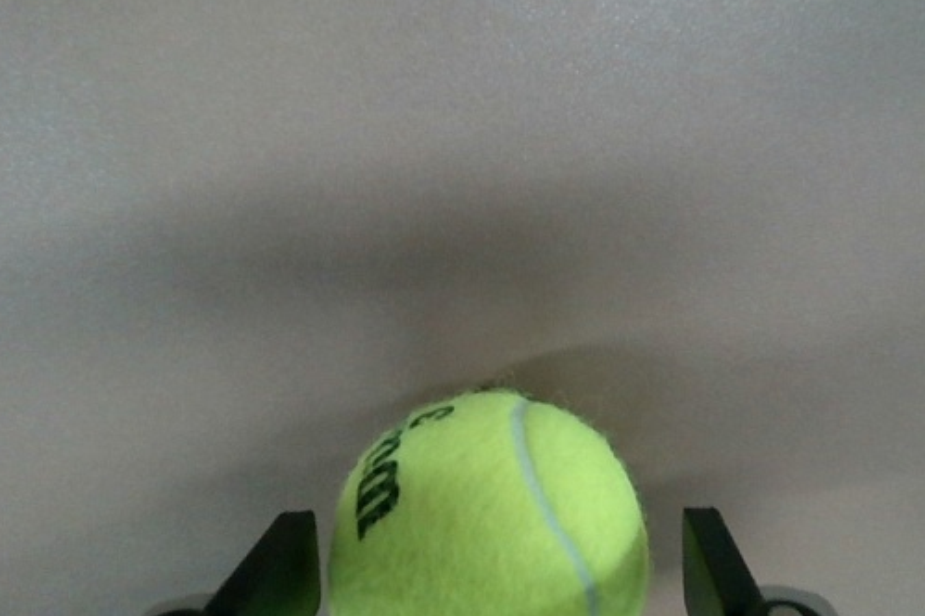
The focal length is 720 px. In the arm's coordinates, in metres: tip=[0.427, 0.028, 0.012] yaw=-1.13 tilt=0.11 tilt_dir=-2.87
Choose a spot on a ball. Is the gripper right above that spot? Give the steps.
Ball: at (492, 551)
Where the gripper would land: (499, 531)
Error right in the image ~ 0.001 m
Error up in the image ~ 0.019 m (measured parallel to the ground, though from here the point appears below the landing spot)
Image right, in the arm's axes = (cos(yaw), sin(yaw)) = (cos(-1.13), sin(-1.13)) = (0.427, -0.904)
Image up, in the arm's axes = (-sin(yaw), cos(yaw)) = (0.904, 0.427)
Move = error right * image right + error up * image up = 0.001 * (0.427, -0.904) + 0.019 * (0.904, 0.427) = (0.018, 0.007) m
Target = tip + move = (0.427, 0.028) + (0.018, 0.007) = (0.445, 0.035) m
Length of the move = sqrt(0.018**2 + 0.007**2) = 0.019 m
Lined up (within 0.02 m)? 0.019 < 0.02, so yes
